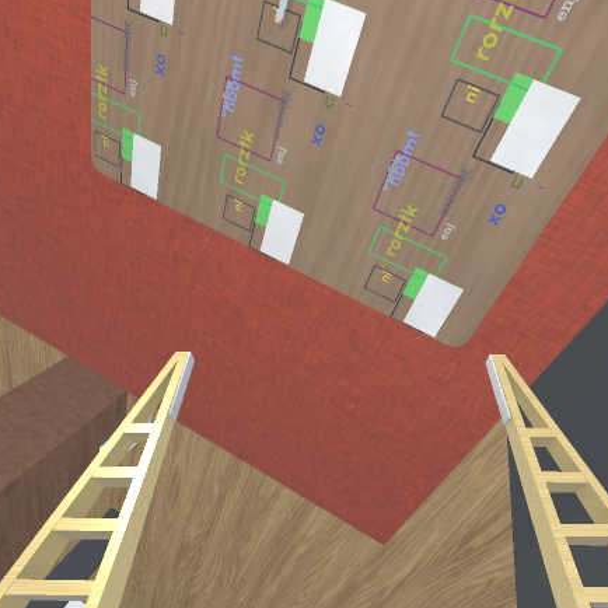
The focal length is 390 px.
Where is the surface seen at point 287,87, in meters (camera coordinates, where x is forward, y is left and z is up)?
(0.306, 0.012, 0.171)

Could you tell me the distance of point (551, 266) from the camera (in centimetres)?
28.3

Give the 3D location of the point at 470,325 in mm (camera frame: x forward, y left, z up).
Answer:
(330, -146, -19)

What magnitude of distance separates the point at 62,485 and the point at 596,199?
2.092m

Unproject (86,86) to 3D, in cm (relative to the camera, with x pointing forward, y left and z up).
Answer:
(38.2, 20.4, 20.6)

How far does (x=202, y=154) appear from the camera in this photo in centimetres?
36.4

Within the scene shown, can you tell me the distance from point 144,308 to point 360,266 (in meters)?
0.284

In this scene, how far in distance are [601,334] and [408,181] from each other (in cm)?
54.1

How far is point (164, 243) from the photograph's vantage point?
1.412ft

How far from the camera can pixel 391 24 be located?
0.848 ft

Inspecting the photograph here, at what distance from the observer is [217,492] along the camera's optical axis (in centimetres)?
193.6

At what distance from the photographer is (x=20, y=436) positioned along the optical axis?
1556 mm

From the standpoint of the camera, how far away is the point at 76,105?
39.7 cm

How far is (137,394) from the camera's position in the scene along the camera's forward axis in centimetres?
57.7

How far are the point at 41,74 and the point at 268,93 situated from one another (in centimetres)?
24.6

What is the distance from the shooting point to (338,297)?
0.372 meters
